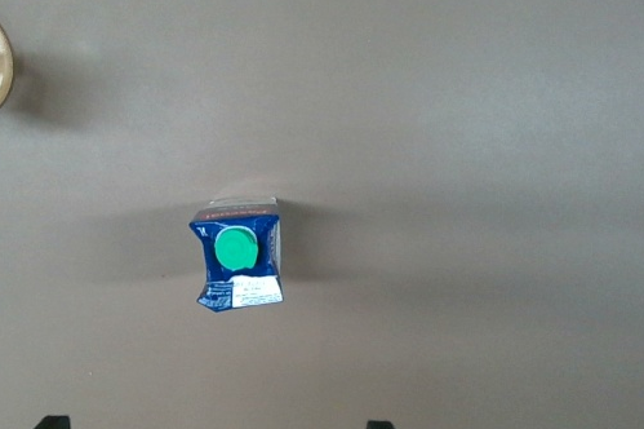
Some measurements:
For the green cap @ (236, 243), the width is 3.3 cm.
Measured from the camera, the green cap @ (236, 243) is 37.9 cm away.
